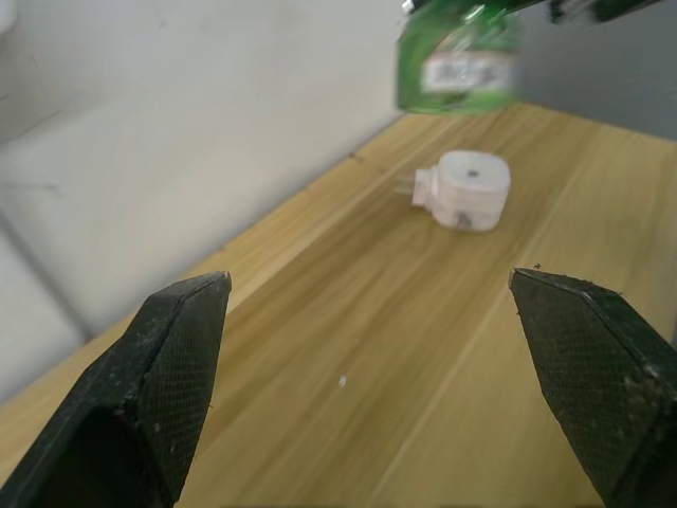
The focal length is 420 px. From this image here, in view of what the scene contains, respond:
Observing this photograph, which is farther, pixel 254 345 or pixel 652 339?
pixel 254 345

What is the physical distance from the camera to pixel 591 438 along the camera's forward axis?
72mm

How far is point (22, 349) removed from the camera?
26.7cm

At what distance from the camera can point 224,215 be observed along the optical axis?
0.37 metres

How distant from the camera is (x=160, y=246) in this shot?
325 millimetres

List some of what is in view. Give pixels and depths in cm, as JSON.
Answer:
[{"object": "mosquito repellent heater", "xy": [465, 189], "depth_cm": 30.9}]

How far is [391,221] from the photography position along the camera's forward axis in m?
0.35

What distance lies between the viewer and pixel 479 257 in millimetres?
312

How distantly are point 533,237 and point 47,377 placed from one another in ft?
1.15

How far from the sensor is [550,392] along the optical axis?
0.281 ft

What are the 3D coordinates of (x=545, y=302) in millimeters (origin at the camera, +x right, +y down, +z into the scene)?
(44, 11, 88)

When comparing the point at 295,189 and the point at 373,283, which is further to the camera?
the point at 295,189

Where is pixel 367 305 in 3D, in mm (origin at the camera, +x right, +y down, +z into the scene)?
(20, 37, 284)

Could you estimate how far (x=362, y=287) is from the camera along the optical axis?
0.30 m

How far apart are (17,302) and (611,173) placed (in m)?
0.48

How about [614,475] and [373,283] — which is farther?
[373,283]

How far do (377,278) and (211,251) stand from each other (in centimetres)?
16.0

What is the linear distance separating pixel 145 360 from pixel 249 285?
242mm
